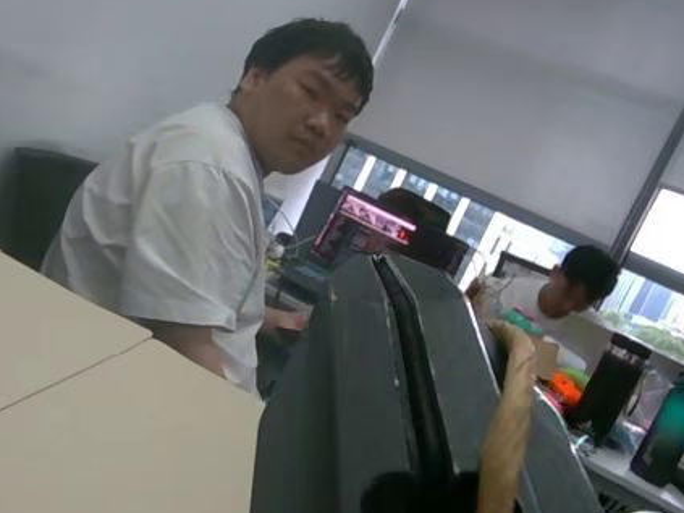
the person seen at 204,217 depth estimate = 805 mm
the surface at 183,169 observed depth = 801 mm
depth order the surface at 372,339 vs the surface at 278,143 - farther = The surface at 278,143
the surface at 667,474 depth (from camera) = 1054 mm
